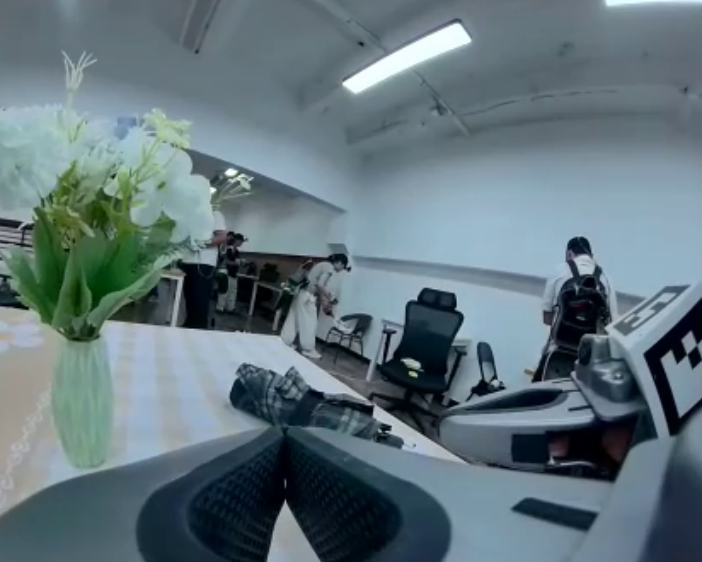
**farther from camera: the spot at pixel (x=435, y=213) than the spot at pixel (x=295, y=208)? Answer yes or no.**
no

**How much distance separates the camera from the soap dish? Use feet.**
not found

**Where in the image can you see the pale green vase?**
(x=82, y=401)

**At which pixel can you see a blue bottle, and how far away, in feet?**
not in frame

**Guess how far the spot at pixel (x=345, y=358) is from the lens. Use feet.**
12.1

